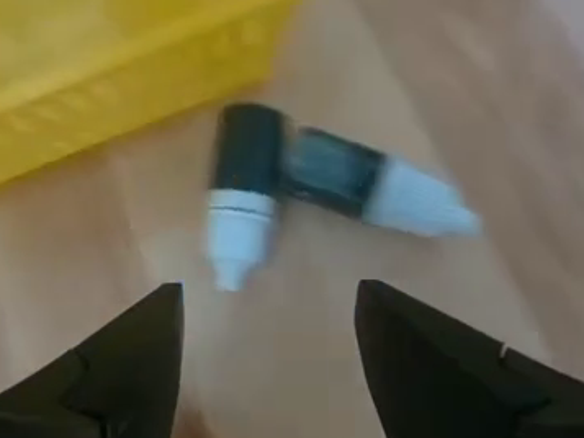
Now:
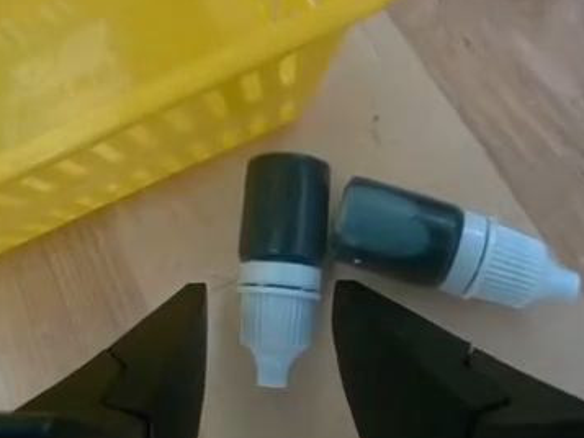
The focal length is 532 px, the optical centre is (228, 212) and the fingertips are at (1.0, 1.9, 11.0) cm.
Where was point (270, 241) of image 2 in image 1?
[235, 174]
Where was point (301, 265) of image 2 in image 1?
[259, 195]
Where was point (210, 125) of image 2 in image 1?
[188, 75]
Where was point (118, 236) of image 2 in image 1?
[114, 166]
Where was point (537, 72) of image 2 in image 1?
[468, 50]
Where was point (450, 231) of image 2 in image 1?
[374, 173]
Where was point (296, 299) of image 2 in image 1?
[253, 220]
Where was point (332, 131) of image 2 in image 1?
[296, 88]
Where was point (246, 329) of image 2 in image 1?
[211, 243]
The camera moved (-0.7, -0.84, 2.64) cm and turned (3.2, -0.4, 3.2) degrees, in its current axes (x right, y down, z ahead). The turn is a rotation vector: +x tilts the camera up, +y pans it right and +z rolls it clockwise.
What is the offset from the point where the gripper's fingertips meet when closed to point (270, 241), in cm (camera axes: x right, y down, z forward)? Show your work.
Same point in image 1: (235, 174)
Lens distortion: small
With the camera's turn undone = (235, 174) rotated by (-3.2, 0.4, -3.2) degrees = (237, 203)
Disparity in y = 203 − 241 = -38 px
Pixels from centre = 203 − 212 = -9 px
Depth = (focal length × move down − pixels from centre × move ahead) / disparity = (532 × (-0.84) − (-9) × 2.64) / (-38) = (-446.88 − (-23.76)) / (-38) = -423.12 / (-38) = 11.1 cm
Right of the camera = (x − centre x) × depth / focal length = (270 − 228) × 11.1 / 532 = 0.9 cm
Down from the camera = (y − centre y) × depth / focal length = (241 − 212) × 11.1 / 532 = 0.6 cm
Offset = (right, down, depth) − fingertips = (0.9, 0.6, 11.1) − (1.0, 1.9, 11.0) = (-0.1, -1.3, 0.1) cm
Is that point where the fingertips would close? maybe
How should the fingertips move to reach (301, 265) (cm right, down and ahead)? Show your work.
Same point in image 1: (259, 195)
Lens distortion: small
With the camera's turn undone = (259, 195) rotated by (-3.2, 0.4, -3.2) degrees = (263, 223)
Disparity in y = 223 − 265 = -42 px
Pixels from centre = 223 − 212 = 11 px
Depth = (focal length × move down − pixels from centre × move ahead) / disparity = (532 × (-0.84) − 11 × 2.64) / (-42) = (-446.88 − 29.04) / (-42) = -475.92 / (-42) = 11.3 cm
Right of the camera = (x − centre x) × depth / focal length = (301 − 228) × 11.3 / 532 = 1.6 cm
Down from the camera = (y − centre y) × depth / focal length = (265 − 212) × 11.3 / 532 = 1.1 cm
Offset = (right, down, depth) − fingertips = (1.6, 1.1, 11.3) − (1.0, 1.9, 11.0) = (0.6, -0.8, 0.3) cm
Is that point where the fingertips would close? maybe
